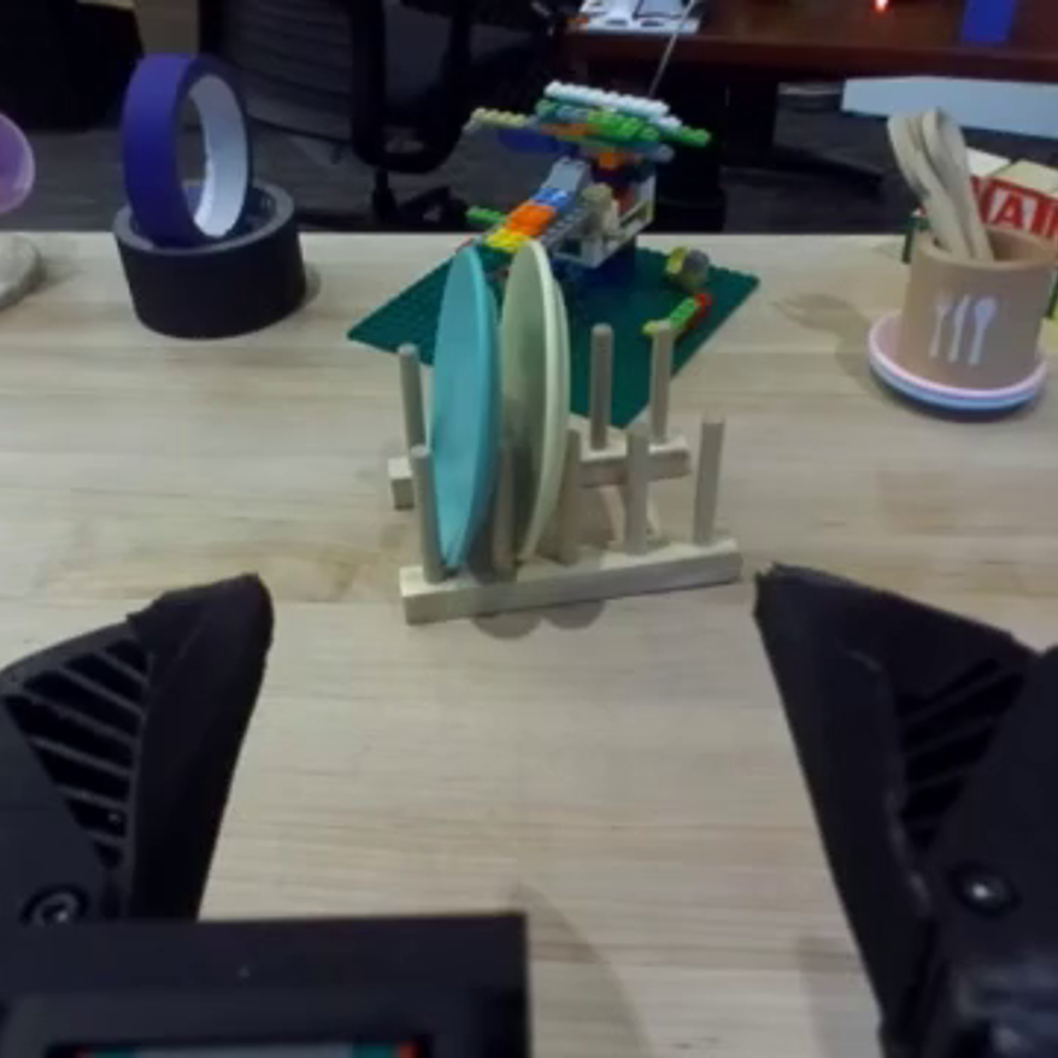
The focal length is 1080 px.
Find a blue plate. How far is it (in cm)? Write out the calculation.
Pixel: (465, 407)
Opposite edges: (459, 566), (472, 248)
Size in the image = √((472 - 459)² + (566 - 248)²) = 318 px
Physical size ≈ 10.6 cm
Distance from the camera = focal length × physical size / size in the image = 1080 × 10.6 / 318 = 36.0 cm
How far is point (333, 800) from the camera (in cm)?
33.7
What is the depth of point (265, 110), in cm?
194.4
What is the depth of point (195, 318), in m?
0.547
